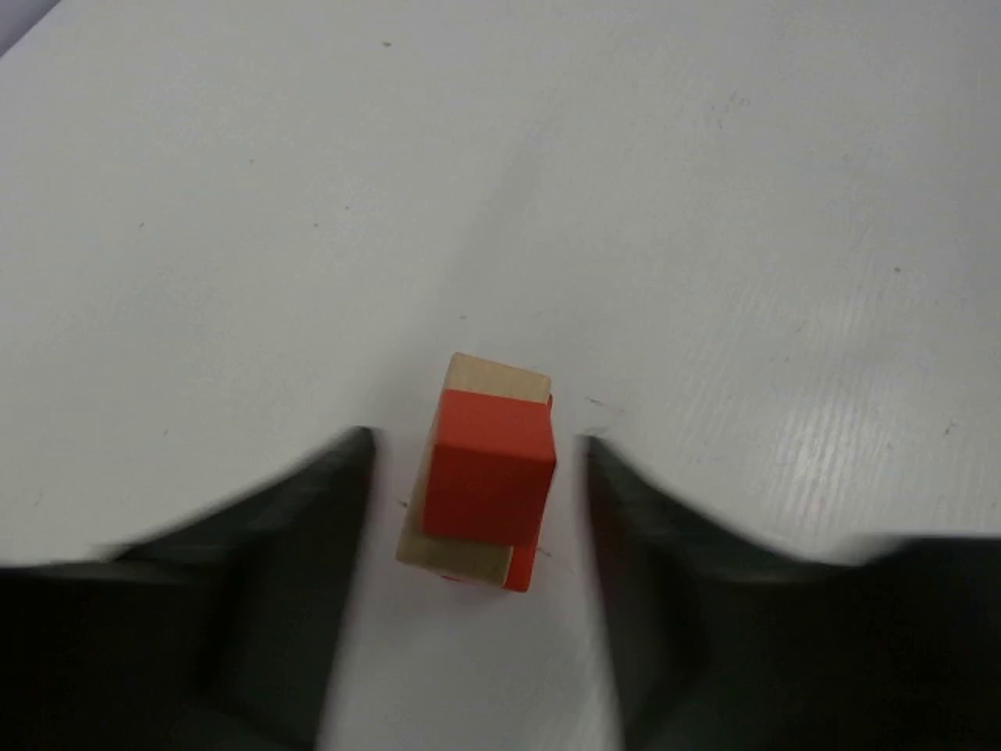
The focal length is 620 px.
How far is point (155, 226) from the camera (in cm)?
26.0
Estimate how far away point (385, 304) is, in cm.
25.8
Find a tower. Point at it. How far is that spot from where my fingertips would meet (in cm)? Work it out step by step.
Where the fingertips would meet: pixel (475, 450), depth: about 14.9 cm
Tower: pixel (490, 470), depth: about 14.9 cm
Ahead = object depth - fingertip depth = 14.9 - 14.9 = 0.0 cm
Right of the fingertips: about 0.4 cm
Down from the fingertips: about 0.5 cm
Total distance = sqrt(ahead^2 + right^2 + down^2) = sqrt(0.0^2 + 0.4^2 + 0.5^2) = 0.6 cm
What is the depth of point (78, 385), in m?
0.235
